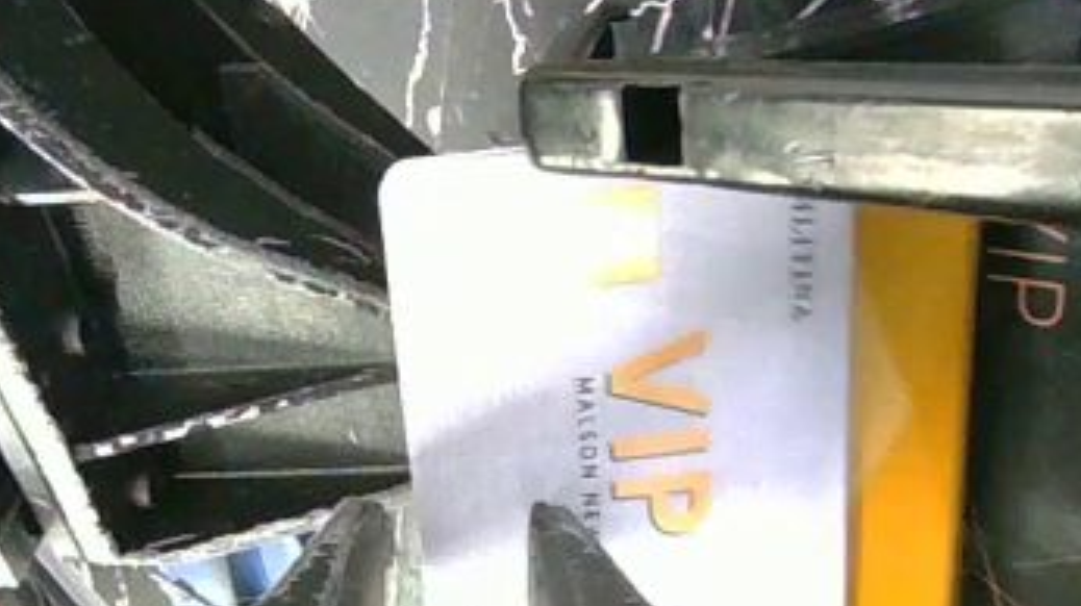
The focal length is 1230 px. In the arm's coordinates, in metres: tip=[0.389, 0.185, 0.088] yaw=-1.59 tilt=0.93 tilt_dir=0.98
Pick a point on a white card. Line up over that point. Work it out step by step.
White card: pixel (626, 354)
Spot straight below the gripper: (460, 528)
Error right in the image ≈ 0.010 m
Error up in the image ≈ 0.020 m
Image right, in the arm's axes = (cos(yaw), sin(yaw)) = (cos(-1.59), sin(-1.59)) = (-0.019, -1.000)
Image up, in the arm's axes = (-sin(yaw), cos(yaw)) = (1.000, -0.019)
Move = error right · image right + error up · image up = 0.010 · (-0.019, -1.000) + 0.020 · (1.000, -0.019) = (0.020, -0.010) m
Target = tip + move = (0.389, 0.185) + (0.020, -0.010) = (0.409, 0.175) m
Length of the move = √(0.020² + (-0.010)²) = 0.022 m
Already lined up (within 0.02 m)? 0.022 ≥ 0.02, so no
